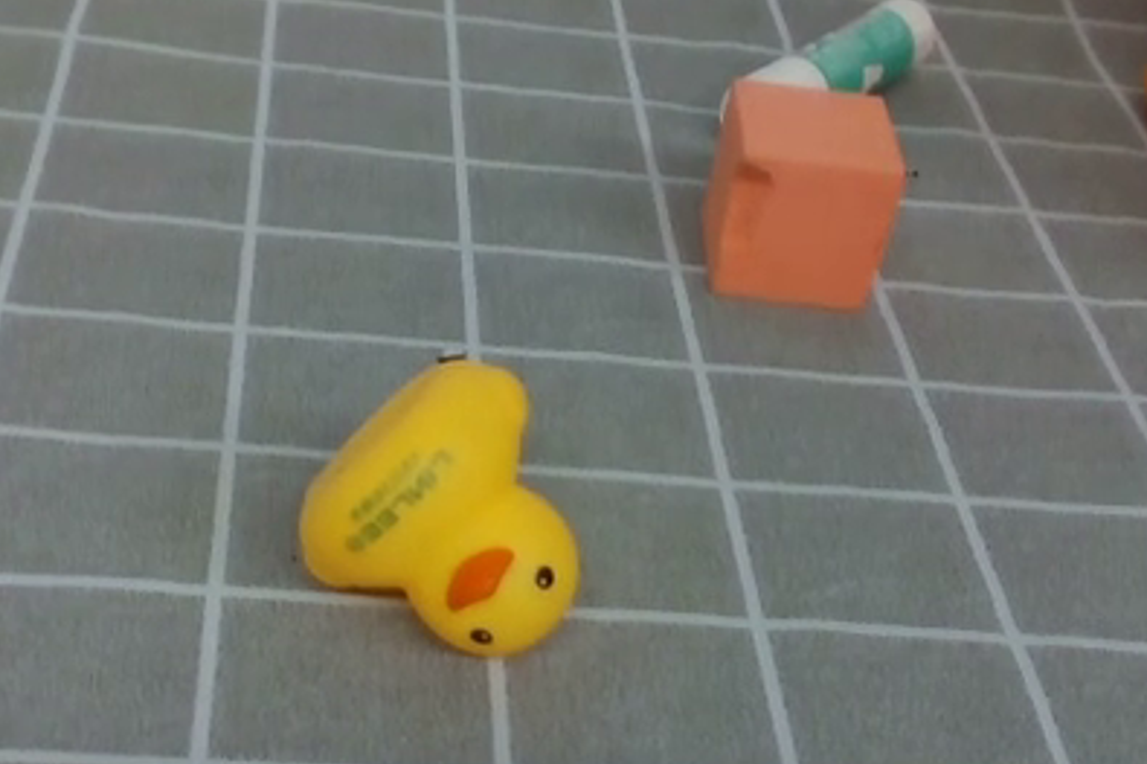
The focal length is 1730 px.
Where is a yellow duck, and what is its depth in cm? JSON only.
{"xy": [422, 509], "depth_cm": 29.5}
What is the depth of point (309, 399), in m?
0.36
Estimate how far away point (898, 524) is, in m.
0.35
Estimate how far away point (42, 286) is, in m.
0.38
